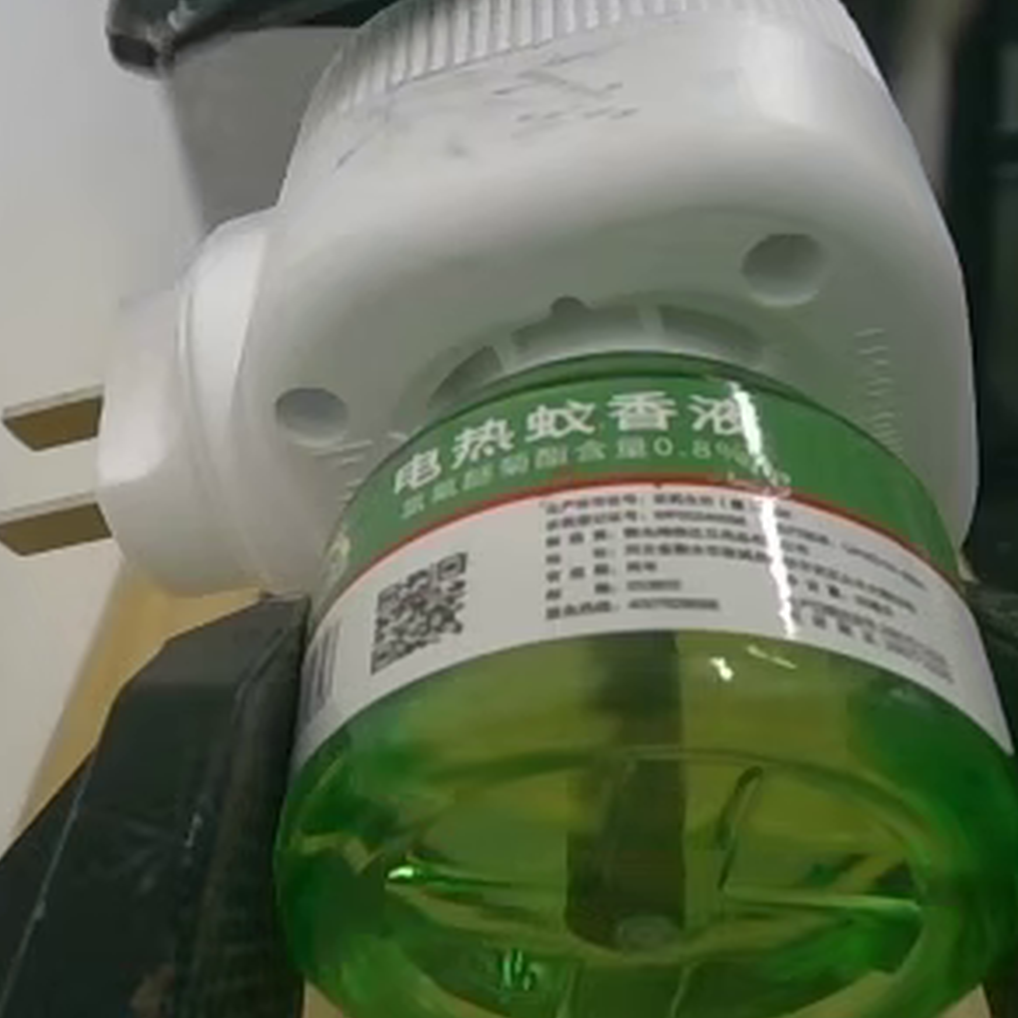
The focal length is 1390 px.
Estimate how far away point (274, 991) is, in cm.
7.5
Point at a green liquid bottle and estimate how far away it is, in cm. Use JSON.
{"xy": [715, 732], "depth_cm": 6.6}
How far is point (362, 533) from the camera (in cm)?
8.2
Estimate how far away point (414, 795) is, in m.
0.07
